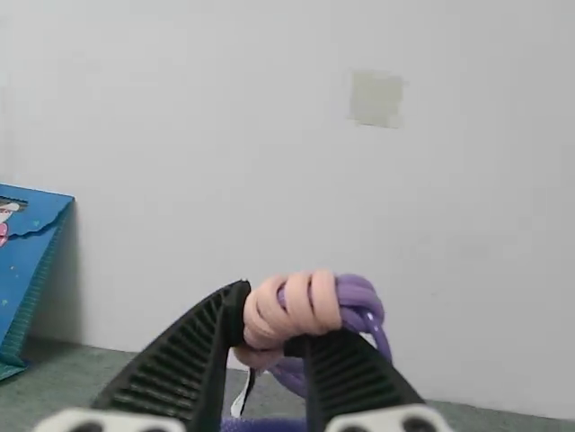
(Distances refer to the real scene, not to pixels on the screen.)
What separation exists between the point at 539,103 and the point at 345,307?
0.455 metres

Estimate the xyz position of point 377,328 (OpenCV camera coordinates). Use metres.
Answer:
(0.020, 0.028, 0.100)

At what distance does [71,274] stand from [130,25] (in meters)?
0.359

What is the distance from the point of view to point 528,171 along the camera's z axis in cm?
45.6

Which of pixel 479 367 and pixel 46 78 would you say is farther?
pixel 46 78

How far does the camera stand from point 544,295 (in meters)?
0.464

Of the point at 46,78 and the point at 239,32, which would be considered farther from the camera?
the point at 46,78

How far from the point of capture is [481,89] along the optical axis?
1.501 ft

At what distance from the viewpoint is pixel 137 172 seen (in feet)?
1.827

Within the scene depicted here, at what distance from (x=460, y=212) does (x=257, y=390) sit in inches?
13.10

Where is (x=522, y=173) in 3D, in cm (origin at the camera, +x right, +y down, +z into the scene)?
(25.4, -4.8, 45.7)

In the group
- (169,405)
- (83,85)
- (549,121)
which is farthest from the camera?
(83,85)

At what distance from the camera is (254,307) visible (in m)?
0.105

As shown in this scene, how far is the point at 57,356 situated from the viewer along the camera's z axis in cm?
59.1

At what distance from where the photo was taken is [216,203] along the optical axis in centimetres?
53.8

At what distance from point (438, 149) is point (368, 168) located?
0.083 meters

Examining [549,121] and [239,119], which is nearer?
[549,121]

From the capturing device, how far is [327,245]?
20.17 inches

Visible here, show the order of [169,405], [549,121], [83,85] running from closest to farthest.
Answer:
[169,405]
[549,121]
[83,85]

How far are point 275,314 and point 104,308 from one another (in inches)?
22.58

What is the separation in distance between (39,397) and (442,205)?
0.540 meters

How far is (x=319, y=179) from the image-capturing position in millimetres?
506

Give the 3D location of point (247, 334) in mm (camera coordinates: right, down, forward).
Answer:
(-13, 31, 106)
